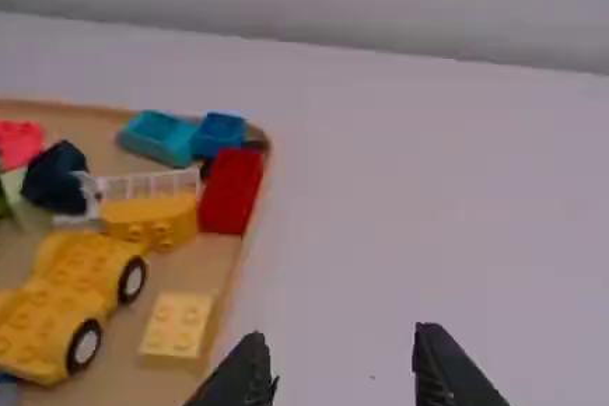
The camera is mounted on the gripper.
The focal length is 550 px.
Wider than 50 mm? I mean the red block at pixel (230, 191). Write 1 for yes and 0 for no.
0
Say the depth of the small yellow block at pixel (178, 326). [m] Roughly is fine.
I'd say 0.31 m.
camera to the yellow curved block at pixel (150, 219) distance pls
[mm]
Roughly 348 mm from the viewpoint.
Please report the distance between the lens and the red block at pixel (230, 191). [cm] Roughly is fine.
It's roughly 38 cm from the lens.
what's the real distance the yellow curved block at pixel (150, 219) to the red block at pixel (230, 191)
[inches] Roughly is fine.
About 2 in, straight-line.
